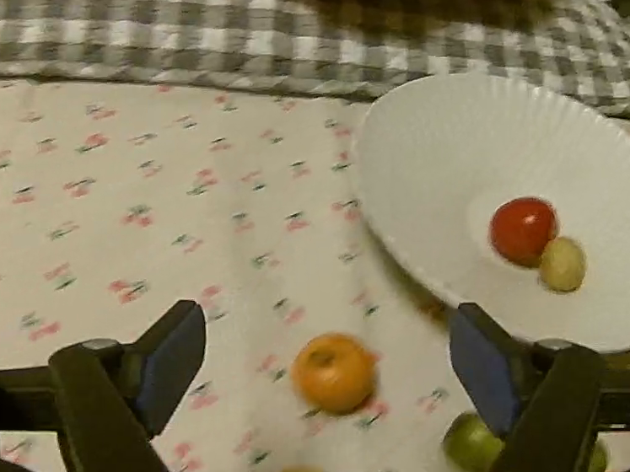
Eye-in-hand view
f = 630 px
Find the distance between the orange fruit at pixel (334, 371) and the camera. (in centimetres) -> about 25.3 centimetres
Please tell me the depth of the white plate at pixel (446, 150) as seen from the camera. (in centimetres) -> about 38.1 centimetres
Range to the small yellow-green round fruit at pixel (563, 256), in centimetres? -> about 31.8 centimetres
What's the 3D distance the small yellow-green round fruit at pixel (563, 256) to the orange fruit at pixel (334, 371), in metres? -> about 0.144 metres
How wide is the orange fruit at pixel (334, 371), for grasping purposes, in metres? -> about 0.034 metres
